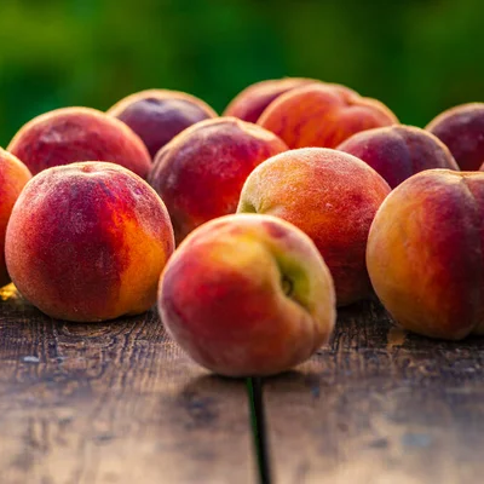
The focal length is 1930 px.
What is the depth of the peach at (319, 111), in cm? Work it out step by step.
Opposite edges: (256, 122), (397, 119)
Real size ≈ 7.4 cm
Size in pixels = √((397 − 256)² + (122 − 119)²) = 141 px
Depth = focal length × real size / size in pixels = 1930 × 7.4 / 141 = 101.3 cm
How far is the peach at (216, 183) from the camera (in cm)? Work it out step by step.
Opposite edges: (164, 203), (279, 138)
Real size ≈ 6.5 cm
Size in pixels = √((279 − 164)² + (203 − 138)²) = 132 px
Depth = focal length × real size / size in pixels = 1930 × 6.5 / 132 = 95.0 cm
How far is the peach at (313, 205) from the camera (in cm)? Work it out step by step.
Opposite edges: (246, 179), (369, 292)
Real size ≈ 7.4 cm
Size in pixels = √((369 − 246)² + (292 − 179)²) = 167 px
Depth = focal length × real size / size in pixels = 1930 × 7.4 / 167 = 85.5 cm
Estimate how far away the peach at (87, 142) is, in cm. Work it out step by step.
Opposite edges: (7, 146), (148, 151)
Real size ≈ 7.2 cm
Size in pixels = √((148 − 7)² + (151 − 146)²) = 141 px
Depth = focal length × real size / size in pixels = 1930 × 7.2 / 141 = 98.6 cm
